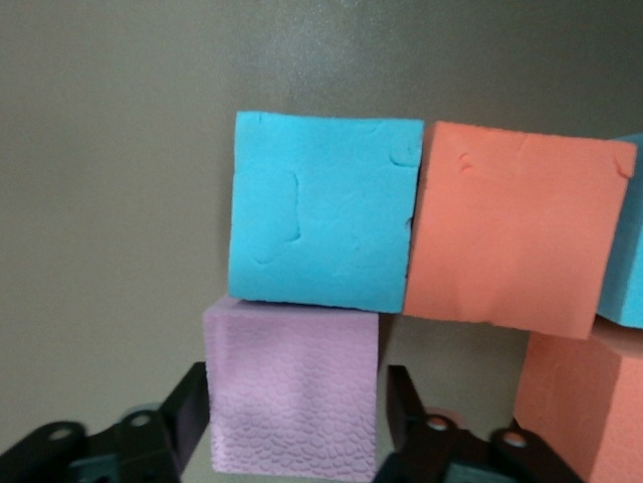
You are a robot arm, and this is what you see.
If a conveyor moved the orange block at (516, 208) sideways until it reached the gripper, would it carry the orange block at (516, 208) right or left in the camera image?
Left
If we want the orange block at (516, 208) and the pink block at (293, 367) less likely to touch, which way should the pink block at (293, 367) be nudged sideways in the picture, left or right?
Left
If you crop this photo from the top edge downward, is the pink block at (293, 367) the last of the two to be cut away, compared with the orange block at (516, 208)?
Yes
